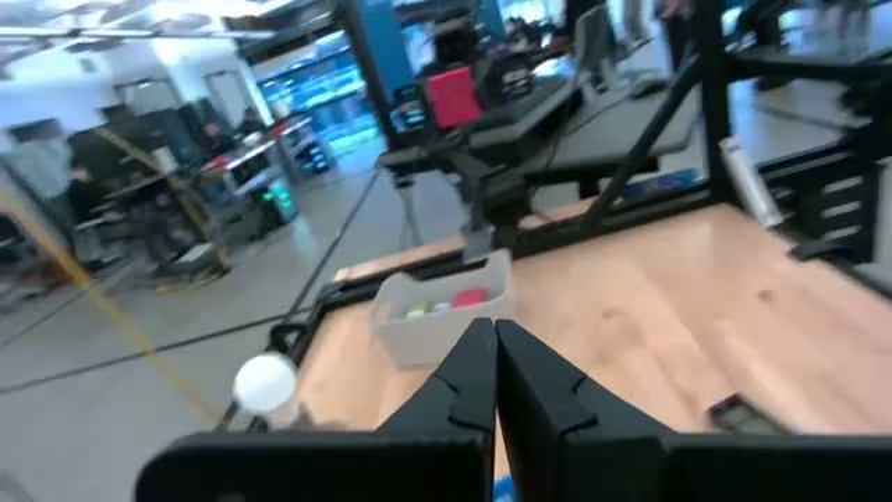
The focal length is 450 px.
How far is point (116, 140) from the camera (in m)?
3.669
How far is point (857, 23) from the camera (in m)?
4.080
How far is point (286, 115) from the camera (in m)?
5.438
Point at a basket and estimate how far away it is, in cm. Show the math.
Position in the image: (420, 339)
Edge pixels: (372, 328), (514, 296)
Size in pixels = √((514 - 372)² + (328 - 296)²) = 146 px
Physical size ≈ 18.7 cm
Distance = focal length × physical size / size in pixels = 450 × 18.7 / 146 = 57.6 cm
